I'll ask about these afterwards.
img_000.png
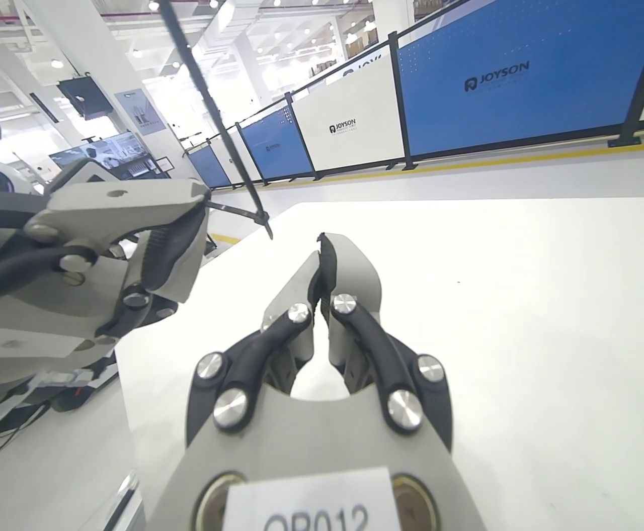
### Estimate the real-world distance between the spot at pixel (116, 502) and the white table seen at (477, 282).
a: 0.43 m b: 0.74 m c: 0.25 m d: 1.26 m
d: 1.26 m

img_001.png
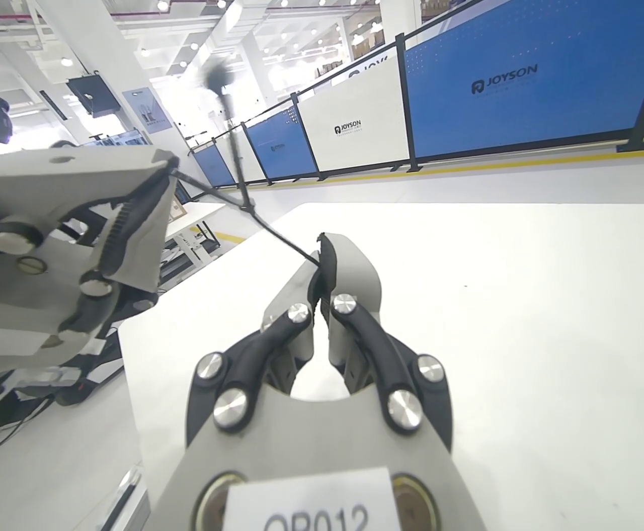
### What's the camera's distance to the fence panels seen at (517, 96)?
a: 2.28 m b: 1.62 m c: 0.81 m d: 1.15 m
b: 1.62 m

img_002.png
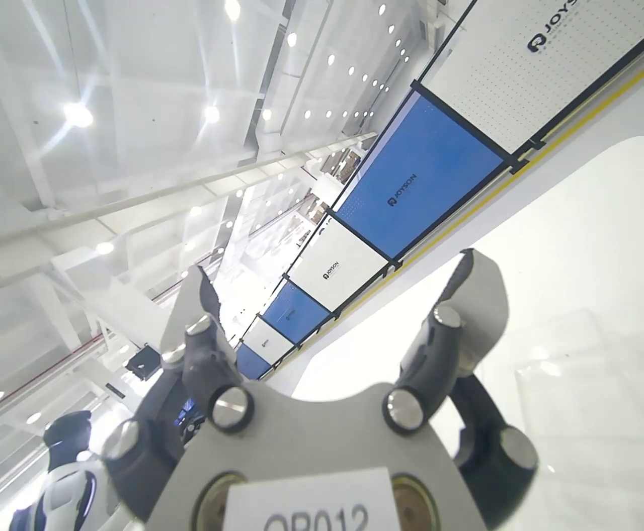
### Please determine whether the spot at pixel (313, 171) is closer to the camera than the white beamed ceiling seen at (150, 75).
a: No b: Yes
a: No

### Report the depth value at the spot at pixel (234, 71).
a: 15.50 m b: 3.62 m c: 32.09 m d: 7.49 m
b: 3.62 m

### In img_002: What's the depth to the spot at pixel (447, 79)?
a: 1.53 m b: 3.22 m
a: 1.53 m

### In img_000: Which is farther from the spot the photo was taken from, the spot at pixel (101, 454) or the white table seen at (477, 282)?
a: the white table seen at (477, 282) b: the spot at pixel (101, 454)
b: the spot at pixel (101, 454)

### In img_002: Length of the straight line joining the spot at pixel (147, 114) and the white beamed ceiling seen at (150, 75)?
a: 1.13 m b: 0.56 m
b: 0.56 m

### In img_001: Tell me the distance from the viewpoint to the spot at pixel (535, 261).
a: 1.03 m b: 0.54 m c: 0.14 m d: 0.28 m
d: 0.28 m

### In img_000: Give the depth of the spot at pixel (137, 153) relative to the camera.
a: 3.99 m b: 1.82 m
a: 3.99 m

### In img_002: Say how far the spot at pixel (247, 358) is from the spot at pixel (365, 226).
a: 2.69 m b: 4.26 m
b: 4.26 m

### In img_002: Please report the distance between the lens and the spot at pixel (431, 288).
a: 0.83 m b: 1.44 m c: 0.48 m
c: 0.48 m

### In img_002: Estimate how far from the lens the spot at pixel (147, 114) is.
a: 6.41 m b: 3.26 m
b: 3.26 m

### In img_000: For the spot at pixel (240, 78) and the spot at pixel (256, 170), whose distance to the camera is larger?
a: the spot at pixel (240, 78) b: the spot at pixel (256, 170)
a: the spot at pixel (240, 78)

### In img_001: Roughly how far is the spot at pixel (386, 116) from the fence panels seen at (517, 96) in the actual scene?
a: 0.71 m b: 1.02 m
b: 1.02 m

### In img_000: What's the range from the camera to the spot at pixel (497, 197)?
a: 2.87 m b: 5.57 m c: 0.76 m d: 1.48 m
d: 1.48 m

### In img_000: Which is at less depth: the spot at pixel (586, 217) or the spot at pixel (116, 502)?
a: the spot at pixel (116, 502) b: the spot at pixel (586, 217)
b: the spot at pixel (586, 217)

